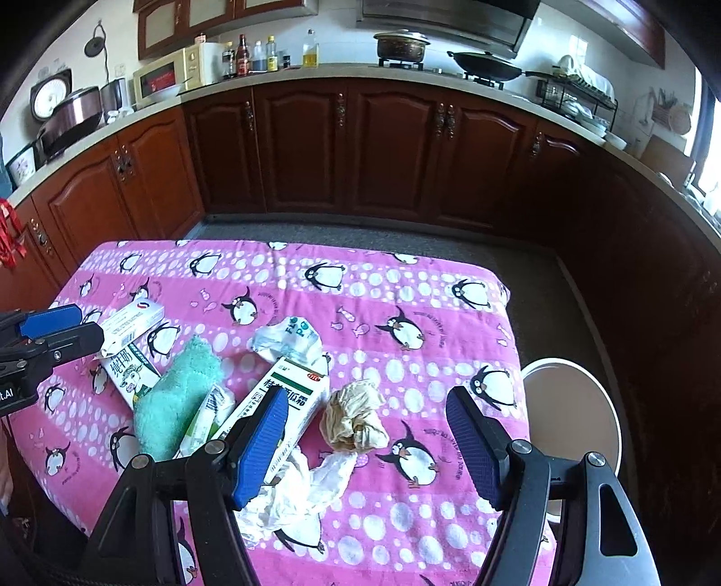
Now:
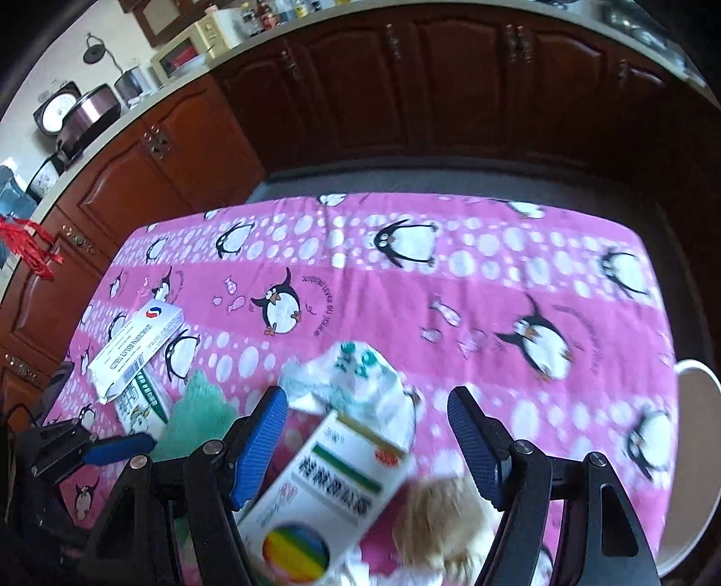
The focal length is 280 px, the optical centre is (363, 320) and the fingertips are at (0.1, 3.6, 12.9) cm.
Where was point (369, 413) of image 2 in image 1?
[303, 359]
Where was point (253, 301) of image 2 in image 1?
[223, 305]
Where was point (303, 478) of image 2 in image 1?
[266, 389]
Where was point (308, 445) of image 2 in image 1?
[268, 374]
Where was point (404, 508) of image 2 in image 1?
[325, 406]
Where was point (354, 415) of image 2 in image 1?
[294, 360]
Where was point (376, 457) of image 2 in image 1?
[308, 377]
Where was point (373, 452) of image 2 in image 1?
[306, 374]
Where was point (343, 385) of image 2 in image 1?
[289, 341]
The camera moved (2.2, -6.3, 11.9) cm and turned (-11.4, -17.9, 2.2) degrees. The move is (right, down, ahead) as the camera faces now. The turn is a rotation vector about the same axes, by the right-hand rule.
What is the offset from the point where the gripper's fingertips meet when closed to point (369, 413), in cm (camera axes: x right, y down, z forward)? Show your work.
In image 1: (303, 359)
Lens distortion: small
Corrected for the turn = (303, 359) rotated by (11.4, 17.9, -2.2) degrees = (392, 303)
Parallax in y = 303 - 413 = -110 px
Pixels from centre = 303 - 320 = -17 px
Depth = (focal length · move down - pixels from centre · move ahead) / parallax = (280 · (-6.3) - (-17) · 11.9) / (-110) = (-1764 - (-202.3)) / (-110) = -1561.7 / (-110) = 14.2 cm
Right of the camera ≈ 0.3 cm
Down from the camera ≈ 4.9 cm
Offset = (right, down, depth) - fingertips = (0.3, 4.9, 14.2) - (0.1, 3.6, 12.9) = (0.2, 1.3, 1.3) cm
Between the fingers? maybe
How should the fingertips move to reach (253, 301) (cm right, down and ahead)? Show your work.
In image 1: (223, 305)
Lens distortion: too large to triangulate
Estimated depth ≈ 22.2 cm
Right of the camera ≈ -9.2 cm
Down from the camera ≈ -1.6 cm
Offset = (right, down, depth) - fingertips = (-9.2, -1.6, 22.2) - (0.1, 3.6, 12.9) = (-9.3, -5.2, 9.3) cm
Between the fingers? no
